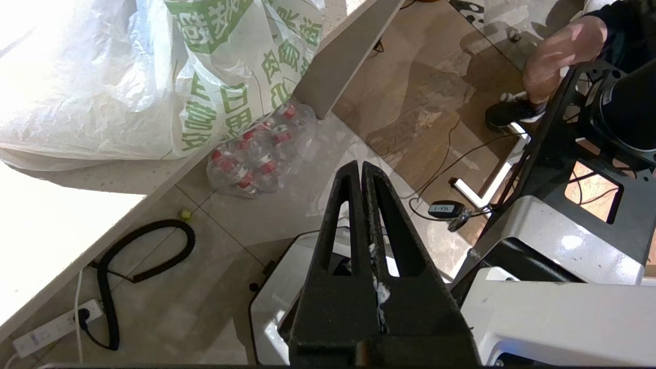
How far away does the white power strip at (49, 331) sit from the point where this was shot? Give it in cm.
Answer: 95.4 cm.
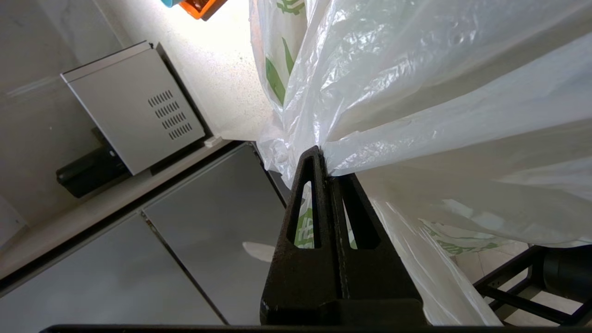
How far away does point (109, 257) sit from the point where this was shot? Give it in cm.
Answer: 74.9 cm.
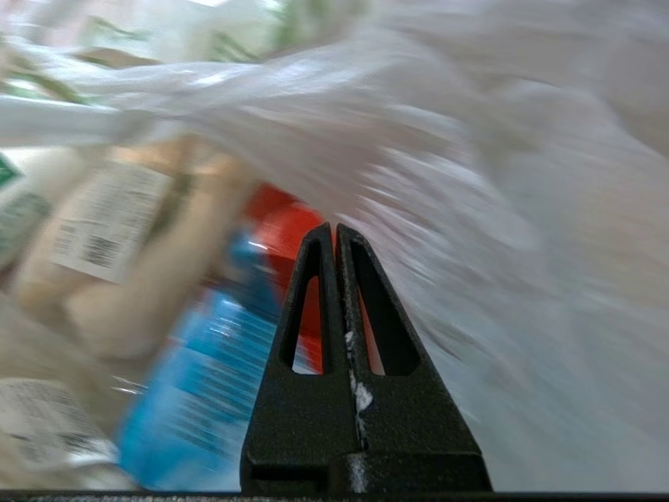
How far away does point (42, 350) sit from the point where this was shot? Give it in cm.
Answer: 20.2 cm.
